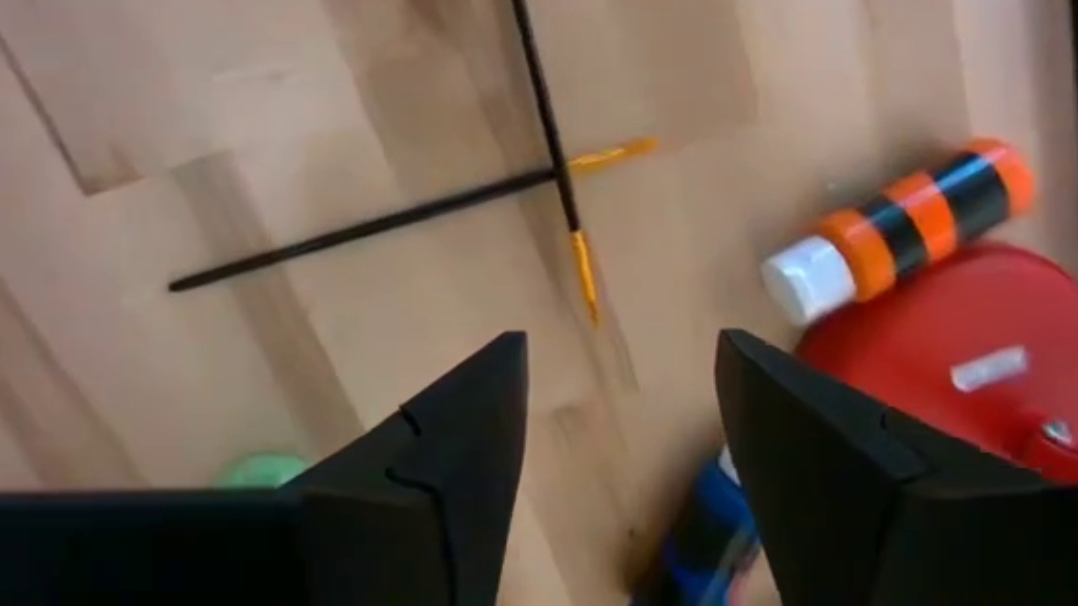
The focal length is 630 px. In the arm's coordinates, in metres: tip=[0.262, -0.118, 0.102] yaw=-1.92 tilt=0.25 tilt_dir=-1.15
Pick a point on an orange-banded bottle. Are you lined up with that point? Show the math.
Orange-banded bottle: at (900, 223)
Spot straight below the gripper: (549, 246)
Gap right in the image ≈ 0.122 m
Gap up in the image ≈ 0.009 m
Image right, in the arm's axes = (cos(yaw), sin(yaw)) = (cos(-1.92), sin(-1.92)) = (-0.342, -0.940)
Image up, in the arm's axes = (-sin(yaw), cos(yaw)) = (0.940, -0.342)
Move = gap right * image right + gap up * image up = 0.122 * (-0.342, -0.940) + 0.009 * (0.940, -0.342) = (-0.033, -0.118) m
Target = tip + move = (0.262, -0.118) + (-0.033, -0.118) = (0.229, -0.236) m
Length of the move = sqrt((-0.033)^2 + (-0.118)^2) = 0.123 m
Lined up (within 0.02 m)? 0.123 >= 0.02, so no
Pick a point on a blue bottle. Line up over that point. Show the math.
Blue bottle: at (706, 520)
Spot straight below the gripper: (549, 246)
Gap right in the image ≈ 0.058 m
Gap up in the image ≈ -0.104 m
Image right, in the arm's axes = (cos(yaw), sin(yaw)) = (cos(-1.92), sin(-1.92)) = (-0.342, -0.940)
Image up, in the arm's axes = (-sin(yaw), cos(yaw)) = (0.940, -0.342)
Move = gap right * image right + gap up * image up = 0.058 * (-0.342, -0.940) + (-0.104) * (0.940, -0.342) = (-0.118, -0.019) m
Target = tip + move = (0.262, -0.118) + (-0.118, -0.019) = (0.144, -0.137) m
Length of the move = sqrt((-0.118)^2 + (-0.019)^2) = 0.120 m
Lined up already (within 0.02 m)? 0.120 >= 0.02, so no
